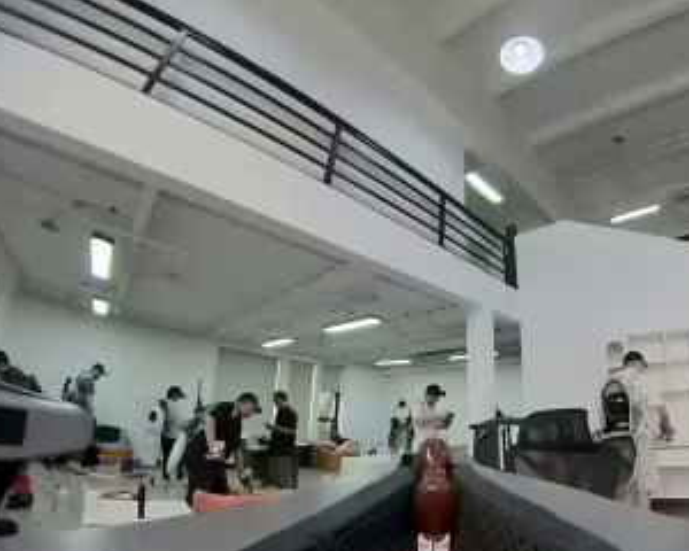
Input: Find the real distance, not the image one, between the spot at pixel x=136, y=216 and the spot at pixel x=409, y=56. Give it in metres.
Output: 3.69 m
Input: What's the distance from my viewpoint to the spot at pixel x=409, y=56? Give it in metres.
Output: 4.12 m
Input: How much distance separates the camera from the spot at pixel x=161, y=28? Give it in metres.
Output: 2.43 m
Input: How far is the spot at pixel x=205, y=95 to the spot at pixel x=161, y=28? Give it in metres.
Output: 0.69 m
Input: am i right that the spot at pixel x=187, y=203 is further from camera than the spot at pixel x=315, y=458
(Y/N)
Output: N
